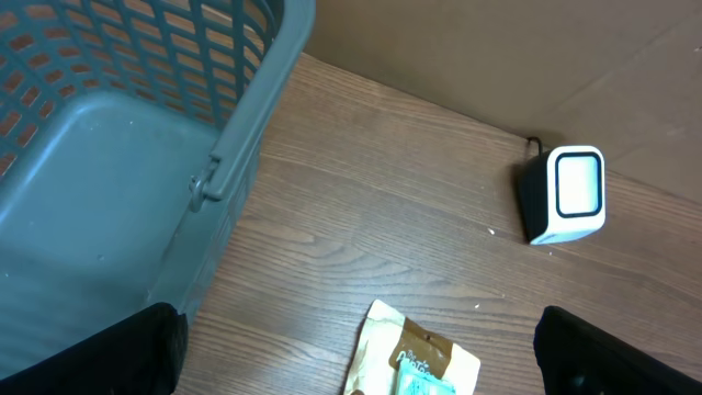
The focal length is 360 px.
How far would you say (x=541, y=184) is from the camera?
0.470 m

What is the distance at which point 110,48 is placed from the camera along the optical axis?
343 mm

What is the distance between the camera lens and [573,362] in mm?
76

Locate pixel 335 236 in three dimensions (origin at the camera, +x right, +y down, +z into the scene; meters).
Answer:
(-0.023, 0.048, 0.459)

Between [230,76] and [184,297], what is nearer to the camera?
[184,297]

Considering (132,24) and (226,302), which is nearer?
(132,24)

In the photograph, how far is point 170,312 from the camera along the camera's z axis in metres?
0.094

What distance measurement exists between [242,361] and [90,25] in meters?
0.368

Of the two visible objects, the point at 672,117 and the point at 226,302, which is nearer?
the point at 226,302

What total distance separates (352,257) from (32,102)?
15.21 inches

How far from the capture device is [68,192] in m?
0.393

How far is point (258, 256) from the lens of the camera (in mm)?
432

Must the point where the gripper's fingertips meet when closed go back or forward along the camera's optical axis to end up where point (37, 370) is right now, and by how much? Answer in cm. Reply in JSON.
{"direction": "back", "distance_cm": 3.3}

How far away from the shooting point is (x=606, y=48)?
15.38 inches

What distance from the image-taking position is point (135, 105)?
42.6 cm

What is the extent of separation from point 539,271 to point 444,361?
7.62 inches

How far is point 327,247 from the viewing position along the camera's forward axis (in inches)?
17.81

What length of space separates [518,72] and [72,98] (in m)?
0.541

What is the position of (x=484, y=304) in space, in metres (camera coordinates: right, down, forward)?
(0.174, 0.140, 0.470)

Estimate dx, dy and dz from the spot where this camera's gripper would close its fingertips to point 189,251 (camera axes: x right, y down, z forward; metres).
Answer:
(-0.073, -0.010, 0.066)

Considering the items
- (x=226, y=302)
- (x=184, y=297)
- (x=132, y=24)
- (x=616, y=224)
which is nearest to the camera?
(x=184, y=297)

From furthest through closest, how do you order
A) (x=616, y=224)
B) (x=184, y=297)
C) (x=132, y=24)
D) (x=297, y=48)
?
(x=616, y=224), (x=132, y=24), (x=297, y=48), (x=184, y=297)

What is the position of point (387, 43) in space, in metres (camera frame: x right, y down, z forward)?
(0.047, -0.209, 0.478)

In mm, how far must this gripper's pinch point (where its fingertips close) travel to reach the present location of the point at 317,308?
349

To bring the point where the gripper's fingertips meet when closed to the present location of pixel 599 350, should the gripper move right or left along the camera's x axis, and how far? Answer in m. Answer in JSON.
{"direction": "right", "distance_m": 0.050}

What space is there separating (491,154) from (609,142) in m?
0.170

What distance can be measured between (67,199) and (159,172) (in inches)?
3.86
